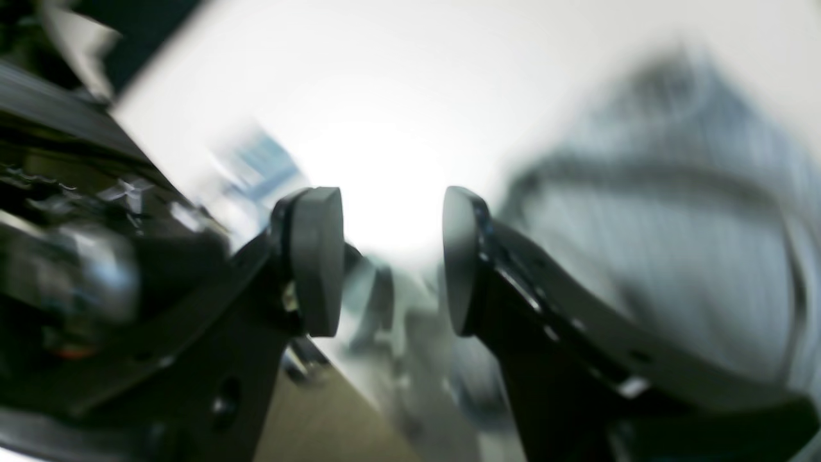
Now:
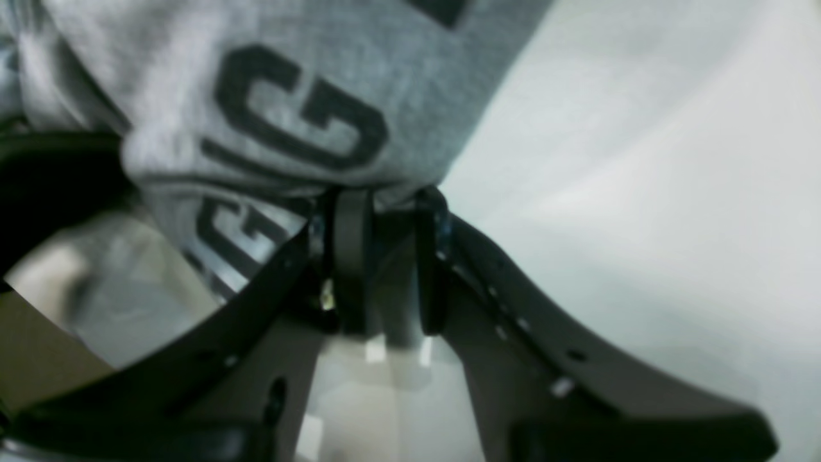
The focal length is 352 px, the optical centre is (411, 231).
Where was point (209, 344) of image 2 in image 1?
on the gripper
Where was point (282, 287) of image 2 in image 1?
on the gripper
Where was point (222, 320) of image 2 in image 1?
on the gripper
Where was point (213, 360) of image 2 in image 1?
on the gripper
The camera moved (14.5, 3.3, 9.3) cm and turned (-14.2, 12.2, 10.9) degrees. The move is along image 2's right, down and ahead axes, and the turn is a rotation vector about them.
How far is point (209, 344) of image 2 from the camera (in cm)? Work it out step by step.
In image 1: it moves with the camera, so can't triangulate
Estimated depth ≈ 6.0 cm
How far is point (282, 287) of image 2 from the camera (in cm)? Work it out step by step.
In image 1: it moves with the camera, so can't triangulate
Estimated depth ≈ 7.5 cm
